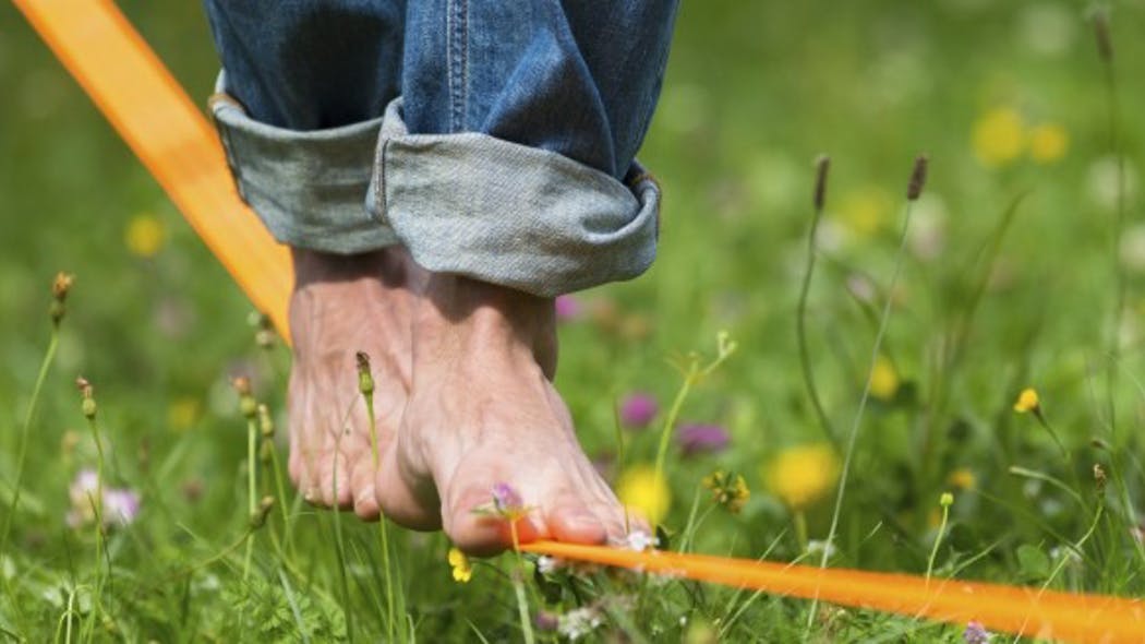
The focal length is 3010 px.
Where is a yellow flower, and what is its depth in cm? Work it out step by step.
Pixel: (802, 475)
Edge pixels: (768, 487), (838, 461)
Span in the image = sqrt((838 - 768)**2 + (487 - 461)**2) = 75 px
Actual span ~ 5.1 cm
Distance = focal length * actual span / span in the image = 3010 * 5.1 / 75 = 204.7 cm
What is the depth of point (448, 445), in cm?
160.4
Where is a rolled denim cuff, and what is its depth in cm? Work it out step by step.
Pixel: (510, 210)
Edge pixels: (373, 176), (655, 247)
Span in the image = sqrt((655 - 373)**2 + (247 - 176)**2) = 291 px
Actual span ~ 15.6 cm
Distance = focal length * actual span / span in the image = 3010 * 15.6 / 291 = 161.4 cm
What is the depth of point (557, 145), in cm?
161.3
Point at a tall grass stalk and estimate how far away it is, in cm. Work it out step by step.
Pixel: (870, 371)
Edge pixels: (805, 636), (921, 155)
Span in the image = sqrt((921 - 805)**2 + (636 - 155)**2) = 495 px
Actual span ~ 30.0 cm
Distance = focal length * actual span / span in the image = 3010 * 30.0 / 495 = 182.4 cm
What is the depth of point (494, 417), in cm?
160.4
